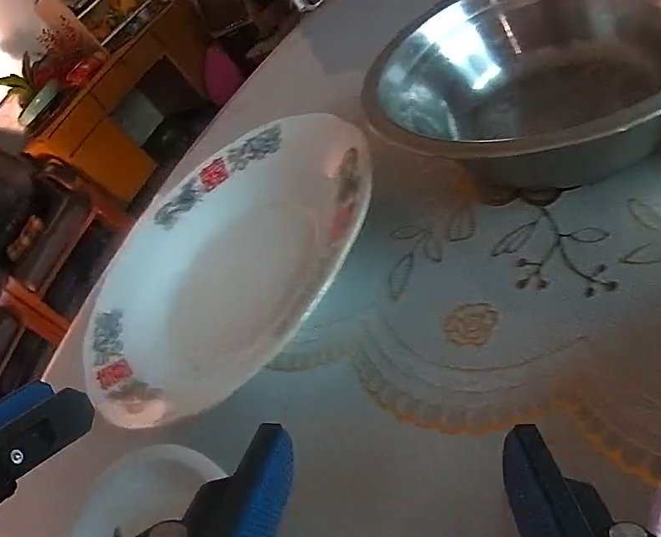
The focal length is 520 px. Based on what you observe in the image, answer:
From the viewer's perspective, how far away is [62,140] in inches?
90.95

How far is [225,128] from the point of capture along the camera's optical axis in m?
0.470

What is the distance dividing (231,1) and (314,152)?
2.494 metres

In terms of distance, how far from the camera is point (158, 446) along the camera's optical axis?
0.202 meters

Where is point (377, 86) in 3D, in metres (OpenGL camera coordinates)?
(0.021, 0.088, -0.236)

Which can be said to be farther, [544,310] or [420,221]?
[420,221]

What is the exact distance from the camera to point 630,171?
190mm

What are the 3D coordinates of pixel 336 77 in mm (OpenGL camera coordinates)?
(2, 158, -408)

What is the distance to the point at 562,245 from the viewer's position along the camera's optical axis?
189 mm

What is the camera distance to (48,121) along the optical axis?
2406mm

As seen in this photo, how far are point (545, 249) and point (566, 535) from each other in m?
0.143

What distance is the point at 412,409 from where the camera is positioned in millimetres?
183

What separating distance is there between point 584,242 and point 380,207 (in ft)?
0.367

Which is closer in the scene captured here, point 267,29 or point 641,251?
point 641,251

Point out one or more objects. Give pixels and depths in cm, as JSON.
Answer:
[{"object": "steel bowl", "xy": [550, 71], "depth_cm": 24.4}]

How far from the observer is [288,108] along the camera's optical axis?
0.418 meters

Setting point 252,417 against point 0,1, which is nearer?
point 252,417

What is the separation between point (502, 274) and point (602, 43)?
138mm
